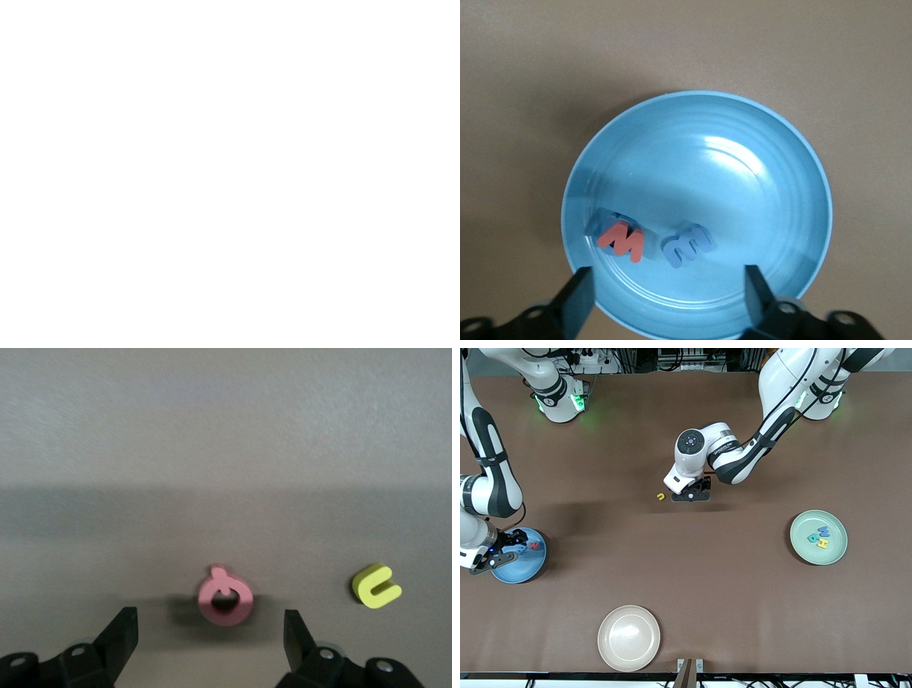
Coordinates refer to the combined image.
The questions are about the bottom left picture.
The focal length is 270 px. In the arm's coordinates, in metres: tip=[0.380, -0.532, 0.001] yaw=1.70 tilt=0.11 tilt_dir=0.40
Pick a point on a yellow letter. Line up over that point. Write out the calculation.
Yellow letter: pixel (377, 586)
Spot straight below the gripper: (211, 622)
Offset right in the picture ≈ 0.105 m
Offset up in the picture ≈ 0.018 m
Picture right, in the arm's axes = (cos(yaw), sin(yaw)) = (cos(1.70), sin(1.70)) = (-0.129, 0.992)
Picture up, in the arm's axes = (-sin(yaw), cos(yaw)) = (-0.992, -0.129)
Move = offset right × picture right + offset up × picture up = 0.105 × (-0.129, 0.992) + 0.018 × (-0.992, -0.129) = (-0.031, 0.102) m
New position = tip + move = (0.380, -0.532) + (-0.031, 0.102) = (0.349, -0.430) m
Distance to move = √((-0.031)² + 0.102²) = 0.107 m
Lined up before the move (within 0.02 m)? 0.107 ≥ 0.02, so no
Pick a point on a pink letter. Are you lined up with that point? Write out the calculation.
Pink letter: pixel (224, 597)
Spot straight below the gripper: (211, 622)
Offset right in the picture ≈ 0.009 m
Offset up in the picture ≈ 0.013 m
Picture right, in the arm's axes = (cos(yaw), sin(yaw)) = (cos(1.70), sin(1.70)) = (-0.129, 0.992)
Picture up, in the arm's axes = (-sin(yaw), cos(yaw)) = (-0.992, -0.129)
Move = offset right × picture right + offset up × picture up = 0.009 × (-0.129, 0.992) + 0.013 × (-0.992, -0.129) = (-0.014, 0.007) m
New position = tip + move = (0.380, -0.532) + (-0.014, 0.007) = (0.366, -0.525) m
Distance to move = √((-0.014)² + 0.007²) = 0.016 m
Lined up (within 0.02 m)? 0.016 < 0.02, so yes
